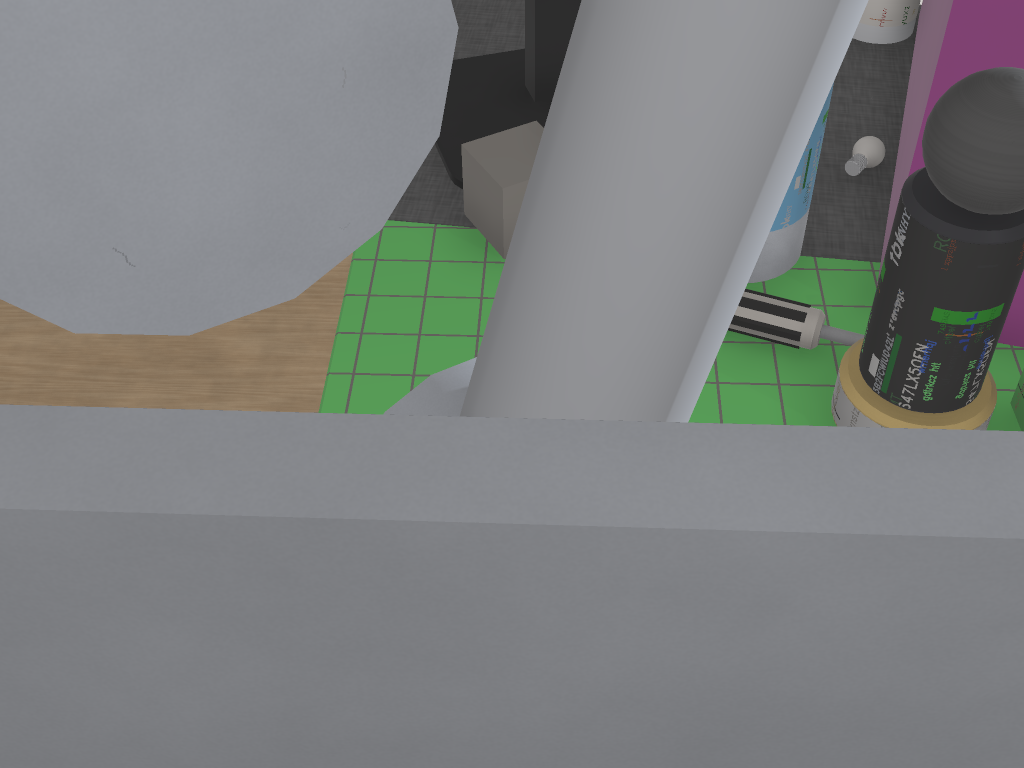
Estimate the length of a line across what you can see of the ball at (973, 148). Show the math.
Physical size ≈ 6.1 cm
Endpoints: (973, 74), (973, 211)
Size in the image = 211 - 74 = 137 px
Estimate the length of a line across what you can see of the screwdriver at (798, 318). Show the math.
Physical size ≈ 2.6 cm
Endpoints: (792, 346), (803, 303)
Size in the image = sqrt((803 - 792)^2 + (346 - 303)^2) = 44 px
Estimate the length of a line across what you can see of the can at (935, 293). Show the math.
Physical size ≈ 6.3 cm
Endpoints: (879, 279), (1007, 312)
Size in the image = sqrt((1007 - 879)^2 + (312 - 279)^2) = 132 px
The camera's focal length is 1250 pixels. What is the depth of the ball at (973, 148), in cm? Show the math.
Depth = focal length * physical size / size in the image = 1250 * 6.1 / 137 = 55.7 cm
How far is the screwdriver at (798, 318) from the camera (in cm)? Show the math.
Depth = focal length * physical size / size in the image = 1250 * 2.6 / 44 = 73.9 cm
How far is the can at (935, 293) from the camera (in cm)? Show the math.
Depth = focal length * physical size / size in the image = 1250 * 6.3 / 132 = 59.7 cm
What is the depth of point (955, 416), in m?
0.67
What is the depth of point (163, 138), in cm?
22.2
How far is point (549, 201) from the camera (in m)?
0.39
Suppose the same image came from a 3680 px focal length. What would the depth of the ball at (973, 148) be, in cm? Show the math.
Depth = focal length * physical size / size in the image = 3680 * 6.1 / 137 = 163.9 cm
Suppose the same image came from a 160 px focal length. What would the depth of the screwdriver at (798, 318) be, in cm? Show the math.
Depth = focal length * physical size / size in the image = 160 * 2.6 / 44 = 9.5 cm
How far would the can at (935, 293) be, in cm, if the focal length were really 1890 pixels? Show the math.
Depth = focal length * physical size / size in the image = 1890 * 6.3 / 132 = 90.2 cm
